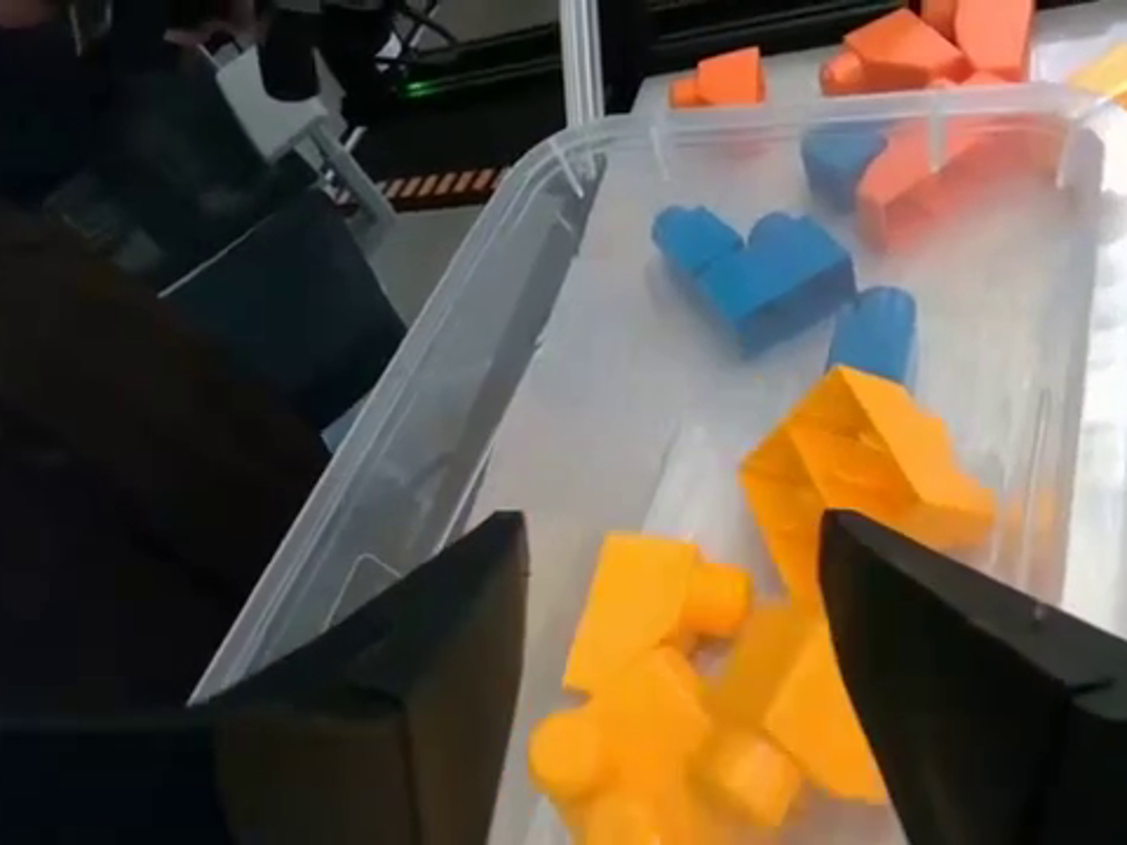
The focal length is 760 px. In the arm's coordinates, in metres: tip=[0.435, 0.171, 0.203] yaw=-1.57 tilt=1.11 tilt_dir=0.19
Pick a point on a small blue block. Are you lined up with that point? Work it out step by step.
Small blue block: pixel (693, 238)
Going straight down, the gripper lands at: (853, 842)
Gap right in the picture ≈ -0.017 m
Gap up in the picture ≈ 0.271 m
Picture right, in the arm's axes = (cos(yaw), sin(yaw)) = (cos(-1.57), sin(-1.57)) = (0.001, -1.000)
Picture up, in the arm's axes = (-sin(yaw), cos(yaw)) = (1.000, 0.001)
Move = gap right × picture right + gap up × picture up = -0.017 × (0.001, -1.000) + 0.271 × (1.000, 0.001) = (0.271, 0.017) m
Goal = tip + move = (0.435, 0.171) + (0.271, 0.017) = (0.706, 0.188) m
Distance to move = √(0.271² + 0.017²) = 0.272 m
Lined up (within 0.02 m)? 0.272 ≥ 0.02, so no
